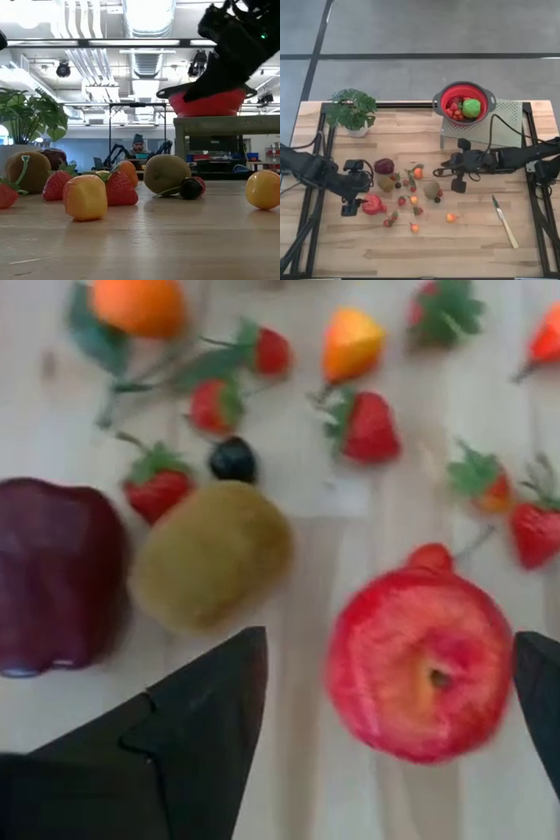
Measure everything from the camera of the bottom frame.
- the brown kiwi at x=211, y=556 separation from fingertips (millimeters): 116
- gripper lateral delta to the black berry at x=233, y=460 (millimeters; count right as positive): -64
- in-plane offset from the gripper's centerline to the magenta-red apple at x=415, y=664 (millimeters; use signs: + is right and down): [+15, +42]
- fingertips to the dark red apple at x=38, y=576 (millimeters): 157
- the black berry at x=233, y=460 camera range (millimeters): 243
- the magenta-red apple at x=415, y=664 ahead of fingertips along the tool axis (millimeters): 63
